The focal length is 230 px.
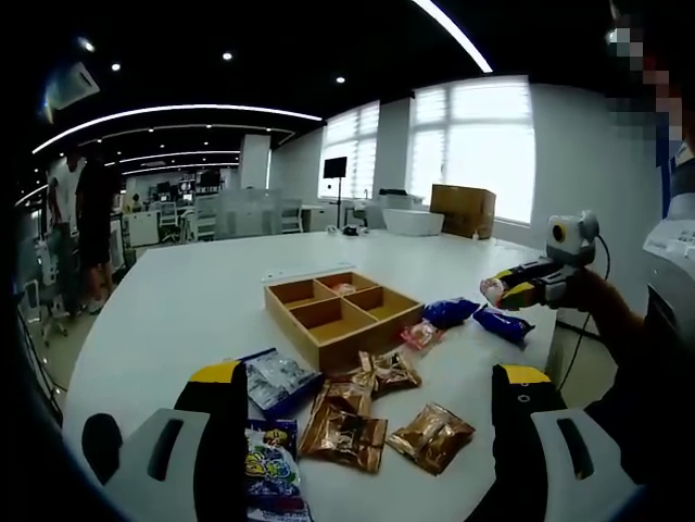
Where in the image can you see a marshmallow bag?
(268, 465)

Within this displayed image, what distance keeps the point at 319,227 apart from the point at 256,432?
11.815ft

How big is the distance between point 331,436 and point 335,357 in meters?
0.112

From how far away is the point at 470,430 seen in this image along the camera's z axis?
162mm

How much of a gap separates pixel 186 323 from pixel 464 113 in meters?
3.138

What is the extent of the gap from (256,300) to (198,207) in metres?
2.903

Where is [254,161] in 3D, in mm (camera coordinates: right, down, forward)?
(-2796, -2520, 4881)

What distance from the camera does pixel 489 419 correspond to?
18.4cm

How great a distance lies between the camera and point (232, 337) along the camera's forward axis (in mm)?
301

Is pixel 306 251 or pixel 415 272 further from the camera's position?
pixel 306 251

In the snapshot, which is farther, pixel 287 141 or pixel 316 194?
pixel 287 141

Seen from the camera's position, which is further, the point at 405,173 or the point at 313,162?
the point at 313,162

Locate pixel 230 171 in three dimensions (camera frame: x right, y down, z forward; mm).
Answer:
(-3881, -2596, 5380)

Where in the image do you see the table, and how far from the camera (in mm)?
(175, 306), 344 mm

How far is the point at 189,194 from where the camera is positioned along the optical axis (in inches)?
185.48

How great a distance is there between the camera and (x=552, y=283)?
0.705 ft

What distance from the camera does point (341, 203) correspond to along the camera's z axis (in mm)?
4046

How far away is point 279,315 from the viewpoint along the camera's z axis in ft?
1.117

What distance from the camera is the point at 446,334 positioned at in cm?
36.7
